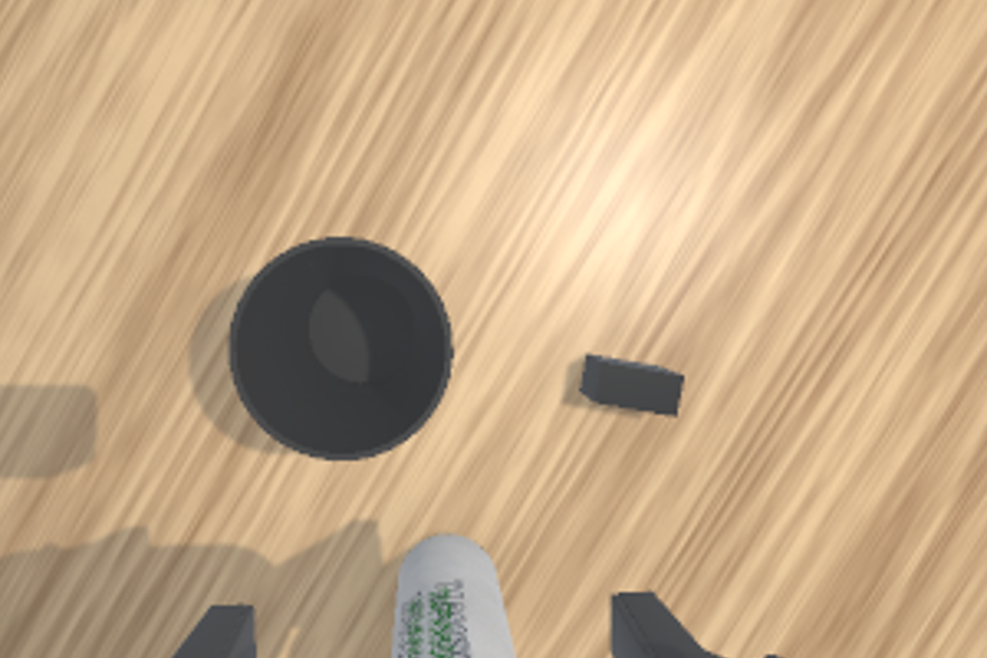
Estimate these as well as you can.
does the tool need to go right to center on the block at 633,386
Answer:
Yes.
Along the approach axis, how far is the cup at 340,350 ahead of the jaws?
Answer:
Around 19.4 cm to go.
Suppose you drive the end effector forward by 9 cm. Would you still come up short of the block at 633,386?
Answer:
Yes.
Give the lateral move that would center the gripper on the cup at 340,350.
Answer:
That's 4.5 cm to the left.
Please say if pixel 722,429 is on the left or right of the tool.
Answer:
Pixel 722,429? right.
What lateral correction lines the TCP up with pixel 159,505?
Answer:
Maybe 14.4 cm to the left.
